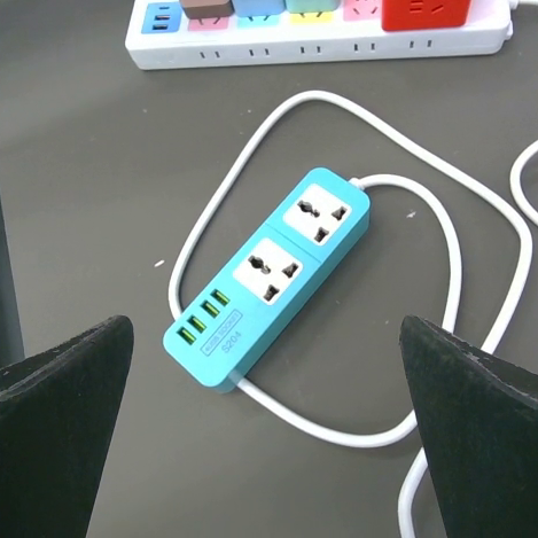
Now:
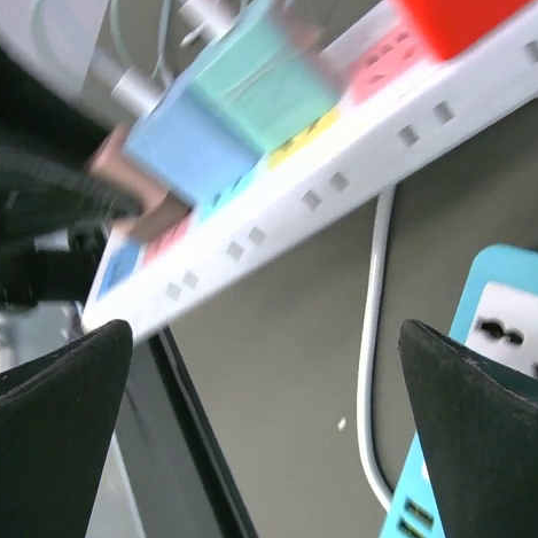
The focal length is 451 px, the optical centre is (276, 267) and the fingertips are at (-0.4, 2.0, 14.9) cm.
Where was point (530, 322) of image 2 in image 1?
[325, 208]
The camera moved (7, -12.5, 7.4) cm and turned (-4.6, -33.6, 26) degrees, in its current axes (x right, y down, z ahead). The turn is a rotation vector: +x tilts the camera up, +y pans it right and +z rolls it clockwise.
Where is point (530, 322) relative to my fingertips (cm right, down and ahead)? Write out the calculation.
In image 1: (325, 208)
Lens distortion: small
With the camera's turn undone = (325, 208) rotated by (4.6, 33.6, -26) degrees = (588, 59)
Disparity in y = 59 - 322 = -263 px
Pixels from centre = 59 - 267 = -208 px
Depth = (focal length * move down - pixels from centre * move ahead) / disparity = (451 * (-12.5) - (-208) * 7.4) / (-263) = (-5637.5 - (-1539.2)) / (-263) = -4098.3 / (-263) = 15.6 cm
Right of the camera = (x - centre x) * depth / focal length = (530 - 276) * 15.6 / 451 = 8.8 cm
Down from the camera = (y - centre y) * depth / focal length = (322 - 267) * 15.6 / 451 = 1.9 cm
From the fingertips = (right, down, depth) - fingertips = (8.8, 1.9, 15.6) - (-0.4, 2.0, 14.9) = (9.2, -0.1, 0.7) cm
Between the fingers? no
